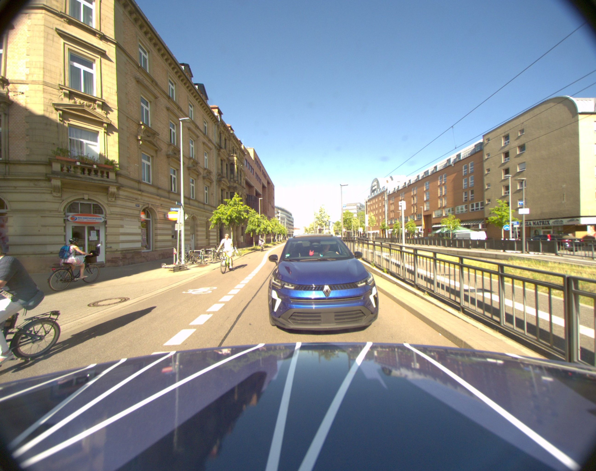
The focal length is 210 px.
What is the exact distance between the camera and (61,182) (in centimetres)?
973

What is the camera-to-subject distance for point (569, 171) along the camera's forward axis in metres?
26.1

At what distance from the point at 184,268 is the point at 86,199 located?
6.45m

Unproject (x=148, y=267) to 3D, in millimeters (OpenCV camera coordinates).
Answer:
(-8981, 1740, 12472)

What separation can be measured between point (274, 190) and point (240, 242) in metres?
49.3

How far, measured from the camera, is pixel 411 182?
6590 centimetres

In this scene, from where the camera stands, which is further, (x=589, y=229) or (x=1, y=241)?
(x=589, y=229)

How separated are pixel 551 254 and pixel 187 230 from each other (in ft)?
82.3

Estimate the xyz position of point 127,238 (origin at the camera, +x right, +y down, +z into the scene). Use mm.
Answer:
(-10256, 25, 12478)

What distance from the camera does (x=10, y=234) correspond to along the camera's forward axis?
974 cm

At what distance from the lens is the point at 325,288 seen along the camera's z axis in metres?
2.95

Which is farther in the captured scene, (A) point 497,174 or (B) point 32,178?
(A) point 497,174

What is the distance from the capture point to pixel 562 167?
26773 millimetres

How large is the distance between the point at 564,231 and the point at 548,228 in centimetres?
209

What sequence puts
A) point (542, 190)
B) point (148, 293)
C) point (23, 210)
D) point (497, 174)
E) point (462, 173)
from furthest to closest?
1. point (462, 173)
2. point (497, 174)
3. point (542, 190)
4. point (23, 210)
5. point (148, 293)

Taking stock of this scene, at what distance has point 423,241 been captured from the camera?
77.9 feet

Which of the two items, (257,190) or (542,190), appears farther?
(257,190)

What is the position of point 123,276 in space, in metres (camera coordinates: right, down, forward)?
(-8.26, 1.80, 9.84)

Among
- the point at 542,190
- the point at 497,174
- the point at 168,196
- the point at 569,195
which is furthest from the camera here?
the point at 497,174

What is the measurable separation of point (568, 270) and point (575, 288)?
12.9 ft

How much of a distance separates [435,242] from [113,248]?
86.8 feet

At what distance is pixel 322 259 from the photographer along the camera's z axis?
506cm

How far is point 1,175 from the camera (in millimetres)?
9611
